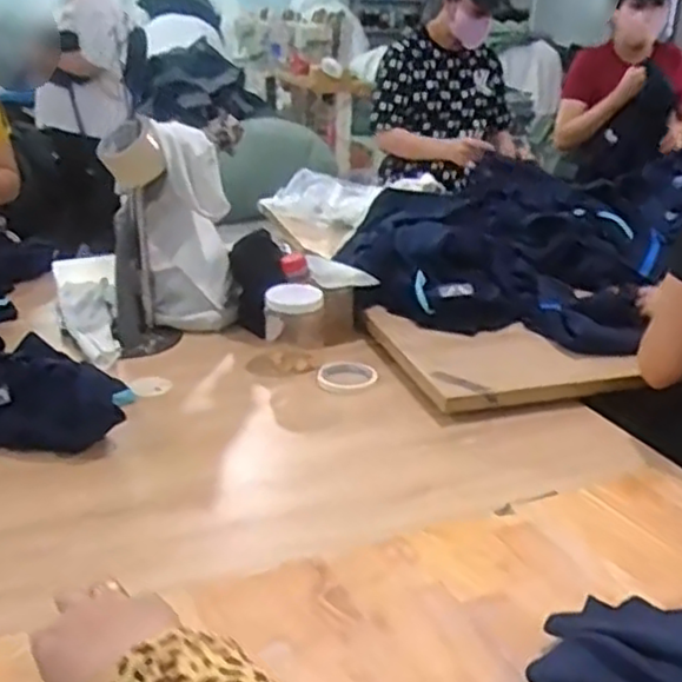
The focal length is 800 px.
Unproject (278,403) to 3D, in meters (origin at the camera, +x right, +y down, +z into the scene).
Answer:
(-0.095, 0.095, 1.218)

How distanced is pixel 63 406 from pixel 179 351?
35.5cm

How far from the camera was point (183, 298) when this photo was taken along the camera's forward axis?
1.43m

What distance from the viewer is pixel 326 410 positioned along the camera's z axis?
120.4 centimetres

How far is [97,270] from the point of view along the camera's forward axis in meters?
1.74

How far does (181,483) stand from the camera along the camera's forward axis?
1.01 metres

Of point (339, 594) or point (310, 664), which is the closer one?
point (310, 664)

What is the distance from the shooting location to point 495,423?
3.789ft

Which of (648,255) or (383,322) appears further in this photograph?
(648,255)

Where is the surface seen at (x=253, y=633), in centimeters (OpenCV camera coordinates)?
(-8.2, 27.4, 73.7)

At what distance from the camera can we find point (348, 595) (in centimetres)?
80.9

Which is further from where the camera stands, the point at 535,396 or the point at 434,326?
the point at 434,326

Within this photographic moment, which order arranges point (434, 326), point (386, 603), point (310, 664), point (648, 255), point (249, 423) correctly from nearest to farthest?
1. point (310, 664)
2. point (386, 603)
3. point (249, 423)
4. point (434, 326)
5. point (648, 255)

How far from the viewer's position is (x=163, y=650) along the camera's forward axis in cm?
34.8

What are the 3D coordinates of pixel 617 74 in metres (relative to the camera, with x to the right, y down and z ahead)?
(0.866, -0.830, 2.578)

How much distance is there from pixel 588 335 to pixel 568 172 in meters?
1.49

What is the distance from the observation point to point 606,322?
1.36m

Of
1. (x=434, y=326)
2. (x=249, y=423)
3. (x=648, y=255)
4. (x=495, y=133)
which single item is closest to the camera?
(x=249, y=423)

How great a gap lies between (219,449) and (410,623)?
42.6 cm

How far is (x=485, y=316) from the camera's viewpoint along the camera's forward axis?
138.8 centimetres

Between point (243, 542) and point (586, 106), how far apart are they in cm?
209.0

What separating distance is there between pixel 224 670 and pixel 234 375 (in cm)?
96.9

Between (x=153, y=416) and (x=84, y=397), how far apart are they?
105 mm
